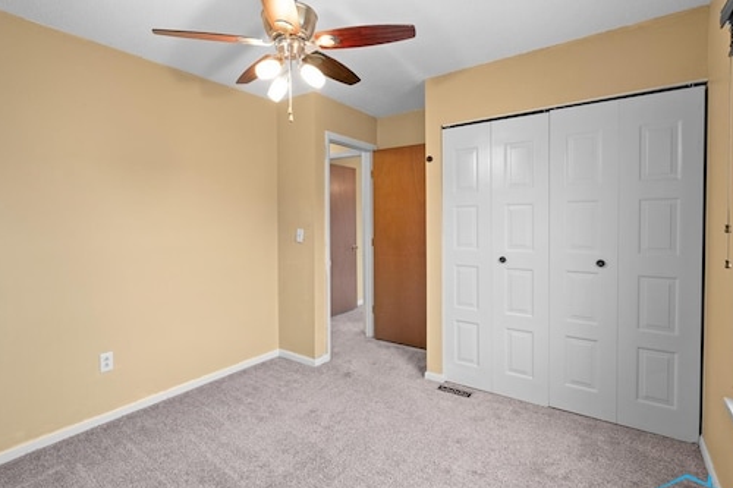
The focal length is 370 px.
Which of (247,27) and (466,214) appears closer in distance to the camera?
(247,27)

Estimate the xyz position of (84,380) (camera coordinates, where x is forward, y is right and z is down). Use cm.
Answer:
(218, -174, 83)

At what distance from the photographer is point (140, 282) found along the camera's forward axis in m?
2.44

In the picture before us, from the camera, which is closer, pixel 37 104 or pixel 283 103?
pixel 37 104

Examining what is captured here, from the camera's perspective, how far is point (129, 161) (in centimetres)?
234

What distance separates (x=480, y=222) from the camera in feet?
8.95

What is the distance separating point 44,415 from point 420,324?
116 inches

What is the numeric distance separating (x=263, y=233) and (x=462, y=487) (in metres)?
2.40

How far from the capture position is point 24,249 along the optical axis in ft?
6.26

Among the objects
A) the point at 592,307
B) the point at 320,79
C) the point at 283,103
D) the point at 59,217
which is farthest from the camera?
the point at 283,103

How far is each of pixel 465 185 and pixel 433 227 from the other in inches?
16.1

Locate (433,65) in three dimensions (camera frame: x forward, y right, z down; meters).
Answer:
(2.64, 0.47, -1.30)

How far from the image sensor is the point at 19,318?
75.2 inches

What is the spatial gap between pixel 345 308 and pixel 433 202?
8.82ft

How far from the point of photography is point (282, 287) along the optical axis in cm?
345

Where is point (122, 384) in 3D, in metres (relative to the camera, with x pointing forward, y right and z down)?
(2.36, -1.62, 0.92)

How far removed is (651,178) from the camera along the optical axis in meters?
2.18

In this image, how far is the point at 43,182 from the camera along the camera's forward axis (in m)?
1.96

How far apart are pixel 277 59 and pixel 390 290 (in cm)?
274

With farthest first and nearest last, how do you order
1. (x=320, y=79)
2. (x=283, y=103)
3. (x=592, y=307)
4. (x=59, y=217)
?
(x=283, y=103), (x=592, y=307), (x=59, y=217), (x=320, y=79)

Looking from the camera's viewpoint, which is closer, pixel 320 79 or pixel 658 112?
pixel 320 79

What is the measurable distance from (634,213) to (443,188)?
1172 millimetres

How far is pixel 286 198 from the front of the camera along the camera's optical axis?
3.37m
